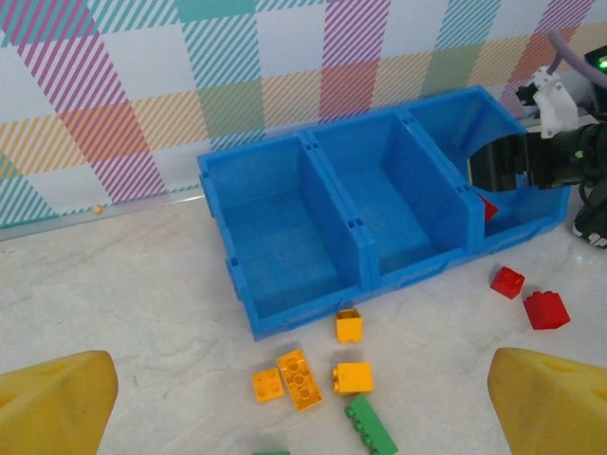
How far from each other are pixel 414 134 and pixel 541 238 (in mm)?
259

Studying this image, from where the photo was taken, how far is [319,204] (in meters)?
0.517

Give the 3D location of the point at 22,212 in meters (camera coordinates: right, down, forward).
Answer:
(-0.429, -0.025, 0.573)

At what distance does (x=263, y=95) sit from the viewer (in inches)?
20.84

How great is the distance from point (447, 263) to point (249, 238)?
27.5 centimetres

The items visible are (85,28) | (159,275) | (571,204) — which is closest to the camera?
(85,28)

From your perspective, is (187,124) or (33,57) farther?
(187,124)

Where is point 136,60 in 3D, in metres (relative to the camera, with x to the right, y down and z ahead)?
(-0.193, -0.201, 0.439)

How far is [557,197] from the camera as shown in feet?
1.663

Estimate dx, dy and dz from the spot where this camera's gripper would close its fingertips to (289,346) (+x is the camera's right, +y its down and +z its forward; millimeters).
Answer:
(-11, 114, 379)

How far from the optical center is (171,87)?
0.480m

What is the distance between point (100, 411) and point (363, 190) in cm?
54.7

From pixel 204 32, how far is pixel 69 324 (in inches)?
16.02

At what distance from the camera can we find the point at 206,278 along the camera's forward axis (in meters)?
0.523

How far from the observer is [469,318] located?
495mm

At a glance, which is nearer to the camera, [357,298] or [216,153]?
[357,298]

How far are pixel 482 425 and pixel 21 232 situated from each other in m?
0.697

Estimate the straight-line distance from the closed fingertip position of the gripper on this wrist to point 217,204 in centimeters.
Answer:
39.1

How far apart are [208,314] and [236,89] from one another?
0.307m

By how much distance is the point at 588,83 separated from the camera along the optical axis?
2.362ft

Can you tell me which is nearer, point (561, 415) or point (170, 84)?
point (561, 415)

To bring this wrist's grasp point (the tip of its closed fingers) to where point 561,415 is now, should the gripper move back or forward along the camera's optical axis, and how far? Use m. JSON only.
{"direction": "back", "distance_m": 0.024}

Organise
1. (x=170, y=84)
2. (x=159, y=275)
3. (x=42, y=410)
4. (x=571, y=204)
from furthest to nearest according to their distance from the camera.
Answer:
(x=571, y=204) → (x=159, y=275) → (x=170, y=84) → (x=42, y=410)

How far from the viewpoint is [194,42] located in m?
0.442

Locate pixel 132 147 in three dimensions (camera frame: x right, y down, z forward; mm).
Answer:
(-240, -118, 536)

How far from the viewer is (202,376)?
0.450 metres

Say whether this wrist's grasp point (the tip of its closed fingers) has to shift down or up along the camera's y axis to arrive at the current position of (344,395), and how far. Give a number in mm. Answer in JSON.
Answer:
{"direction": "down", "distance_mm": 162}
